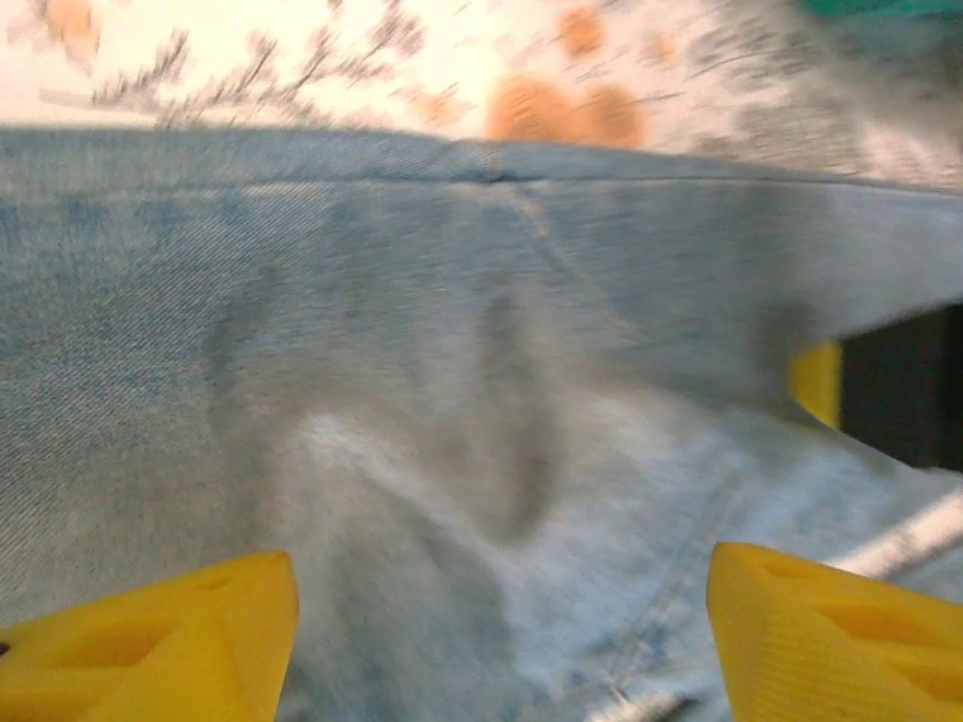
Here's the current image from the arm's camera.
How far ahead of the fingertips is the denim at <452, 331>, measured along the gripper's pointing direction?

120 millimetres

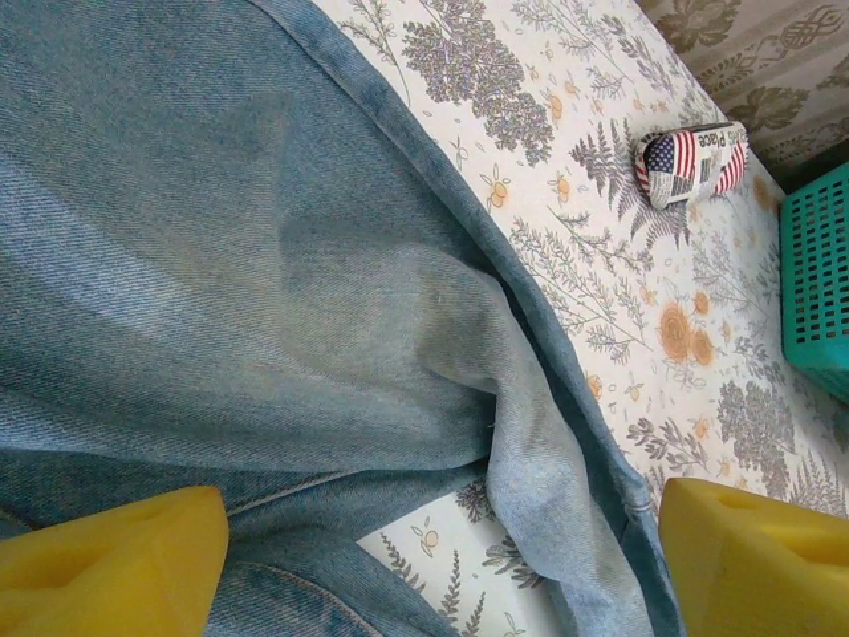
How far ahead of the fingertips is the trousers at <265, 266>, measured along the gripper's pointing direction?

113 millimetres

